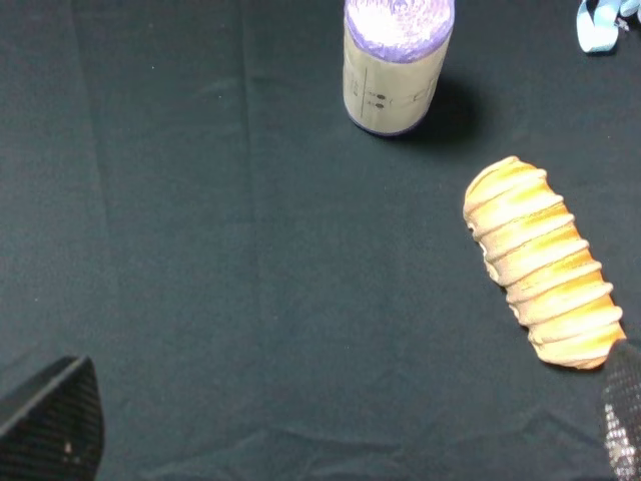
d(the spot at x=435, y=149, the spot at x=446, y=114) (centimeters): 3
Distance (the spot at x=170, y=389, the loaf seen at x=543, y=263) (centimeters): 26
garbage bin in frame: No
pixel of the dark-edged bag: Not in the image
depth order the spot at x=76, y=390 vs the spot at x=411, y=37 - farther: spot at x=411, y=37
